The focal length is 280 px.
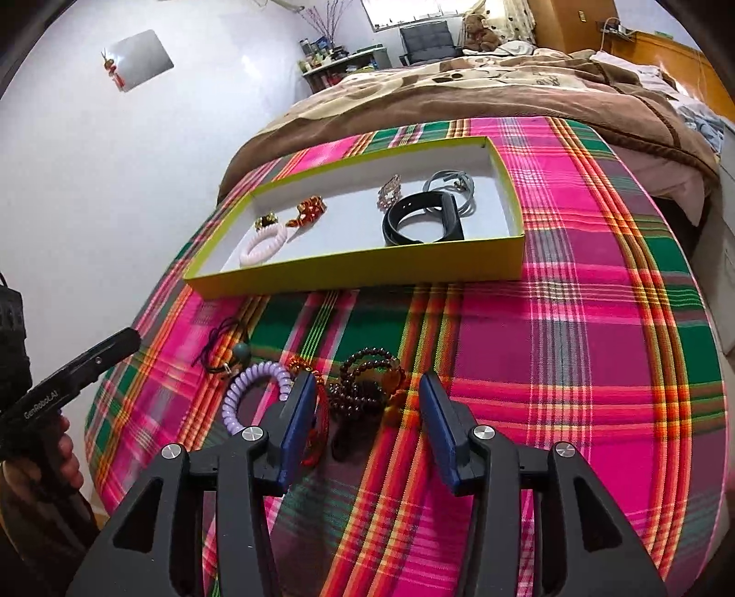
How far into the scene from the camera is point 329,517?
106 millimetres

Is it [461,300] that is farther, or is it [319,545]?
[461,300]

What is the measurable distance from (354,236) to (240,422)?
16.1cm

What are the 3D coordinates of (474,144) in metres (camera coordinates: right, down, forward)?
(0.100, -0.150, 0.214)

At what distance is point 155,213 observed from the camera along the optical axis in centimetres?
112.4

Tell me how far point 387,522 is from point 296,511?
4.7cm

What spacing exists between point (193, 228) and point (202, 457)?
5.486 feet

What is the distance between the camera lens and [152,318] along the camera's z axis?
0.284 m

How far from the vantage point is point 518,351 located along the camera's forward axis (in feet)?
0.411

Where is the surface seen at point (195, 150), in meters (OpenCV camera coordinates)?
(-1.011, -0.939, 1.264)

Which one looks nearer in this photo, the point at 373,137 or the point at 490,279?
the point at 490,279

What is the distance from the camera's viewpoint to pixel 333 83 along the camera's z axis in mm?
2082

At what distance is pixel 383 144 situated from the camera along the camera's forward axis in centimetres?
34.1

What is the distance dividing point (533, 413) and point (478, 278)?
82 millimetres

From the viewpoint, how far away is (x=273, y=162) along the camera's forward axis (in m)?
0.468

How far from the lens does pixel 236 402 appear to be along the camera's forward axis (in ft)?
0.526

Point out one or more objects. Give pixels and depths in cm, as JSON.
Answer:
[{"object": "plaid bed", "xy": [574, 367], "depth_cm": 10.8}, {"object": "tray", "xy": [367, 270], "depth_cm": 16.9}]

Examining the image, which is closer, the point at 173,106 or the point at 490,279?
the point at 490,279
